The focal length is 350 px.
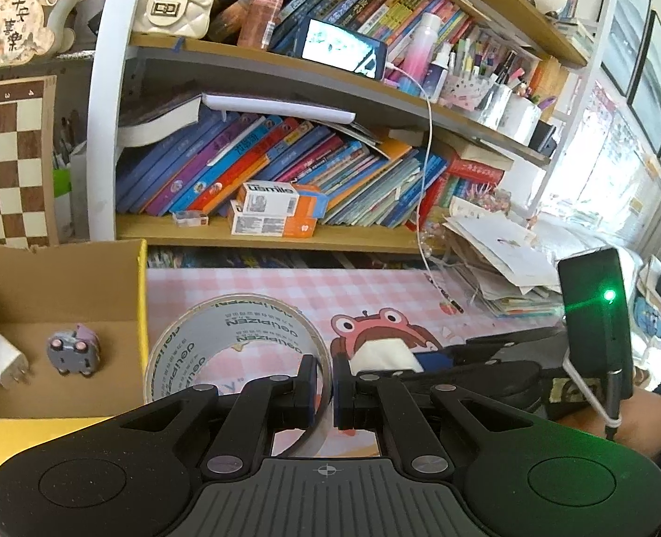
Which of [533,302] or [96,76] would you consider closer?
[96,76]

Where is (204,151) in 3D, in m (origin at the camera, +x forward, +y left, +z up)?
(0.504, 0.198, 0.185)

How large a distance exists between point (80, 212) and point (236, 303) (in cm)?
47.7

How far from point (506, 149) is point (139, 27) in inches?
32.72

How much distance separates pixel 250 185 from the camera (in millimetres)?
532

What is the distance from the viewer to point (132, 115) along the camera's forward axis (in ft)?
1.386

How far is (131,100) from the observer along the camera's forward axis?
538 mm

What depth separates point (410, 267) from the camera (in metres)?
0.812

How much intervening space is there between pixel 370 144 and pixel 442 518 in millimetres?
633

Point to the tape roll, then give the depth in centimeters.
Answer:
(234, 324), 16.1 centimeters

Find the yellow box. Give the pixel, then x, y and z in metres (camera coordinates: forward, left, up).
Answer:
(141, 310), at (0.258, 0.157, -0.034)

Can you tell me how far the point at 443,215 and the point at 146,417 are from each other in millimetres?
822

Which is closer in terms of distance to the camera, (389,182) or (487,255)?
(487,255)

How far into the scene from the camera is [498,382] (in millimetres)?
150

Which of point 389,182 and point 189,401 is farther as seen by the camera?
point 389,182

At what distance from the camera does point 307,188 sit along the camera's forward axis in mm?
591

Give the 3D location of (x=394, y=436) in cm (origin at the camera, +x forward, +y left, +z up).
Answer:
(6.8, -1.4, -3.6)

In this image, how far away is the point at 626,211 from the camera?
1825 millimetres

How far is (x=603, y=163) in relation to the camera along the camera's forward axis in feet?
4.501
